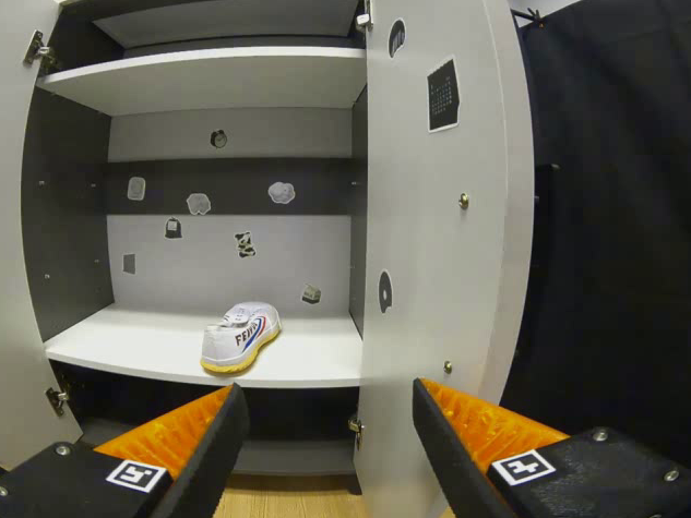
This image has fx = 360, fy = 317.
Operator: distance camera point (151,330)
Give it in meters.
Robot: 0.528
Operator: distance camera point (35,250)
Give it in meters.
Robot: 0.365
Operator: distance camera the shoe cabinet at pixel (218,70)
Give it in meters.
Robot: 0.399
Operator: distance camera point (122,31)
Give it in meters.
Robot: 0.433
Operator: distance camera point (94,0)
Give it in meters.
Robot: 0.291
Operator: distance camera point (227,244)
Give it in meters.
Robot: 0.668
